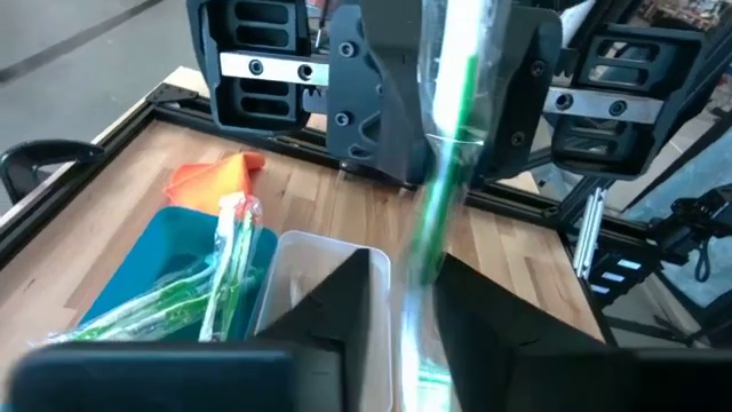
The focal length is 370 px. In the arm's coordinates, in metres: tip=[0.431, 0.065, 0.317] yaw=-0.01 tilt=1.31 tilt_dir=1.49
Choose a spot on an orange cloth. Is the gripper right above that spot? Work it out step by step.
Orange cloth: pixel (217, 177)
Spot straight below the gripper: (402, 273)
Error right in the picture ~ -0.146 m
Error up in the picture ~ 0.310 m
Picture right, in the arm's axes = (cos(yaw), sin(yaw)) = (cos(-0.01), sin(-0.01)) = (1.000, -0.010)
Picture up, in the arm's axes = (-sin(yaw), cos(yaw)) = (0.010, 1.000)
Move = error right * picture right + error up * picture up = -0.146 * (1.000, -0.010) + 0.310 * (0.010, 1.000) = (-0.143, 0.311) m
Target = tip + move = (0.431, 0.065) + (-0.143, 0.311) = (0.288, 0.376) m
Length of the move = sqrt((-0.143)**2 + 0.311**2) = 0.342 m
Lined up (within 0.02 m)? 0.342 >= 0.02, so no
